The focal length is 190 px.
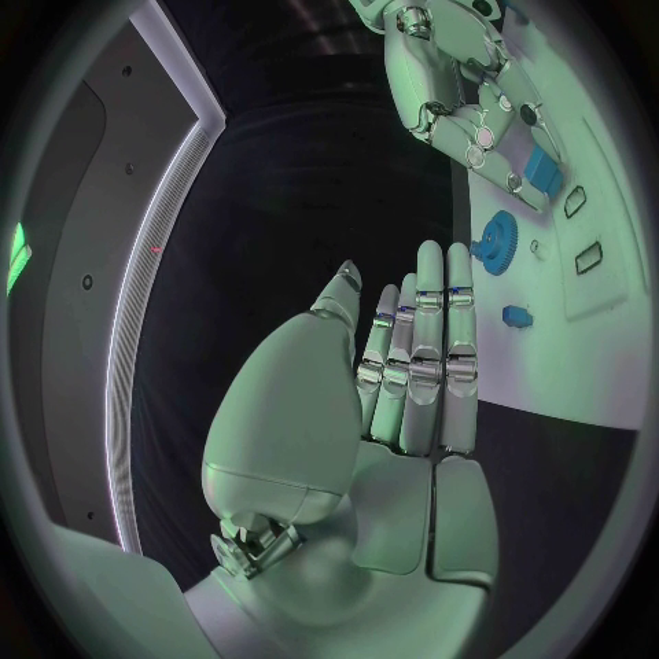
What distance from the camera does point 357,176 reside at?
66.9 centimetres

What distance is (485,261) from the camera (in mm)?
183

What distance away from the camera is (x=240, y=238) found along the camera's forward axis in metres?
0.730

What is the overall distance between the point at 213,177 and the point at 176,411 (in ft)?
3.407

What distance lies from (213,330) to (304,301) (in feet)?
1.412

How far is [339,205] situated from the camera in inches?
26.44

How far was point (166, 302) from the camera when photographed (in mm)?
788

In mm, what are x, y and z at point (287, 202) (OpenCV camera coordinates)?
(-191, -434, 706)

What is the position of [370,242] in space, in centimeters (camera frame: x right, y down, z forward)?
(13.5, -25.8, 64.4)

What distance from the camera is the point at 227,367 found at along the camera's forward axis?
0.699 m

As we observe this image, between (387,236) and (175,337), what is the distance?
106.4 cm

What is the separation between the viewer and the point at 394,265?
1.996 ft

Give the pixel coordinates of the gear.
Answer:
(499, 240)

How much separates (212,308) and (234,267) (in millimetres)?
179

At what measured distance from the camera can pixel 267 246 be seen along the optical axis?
706 mm
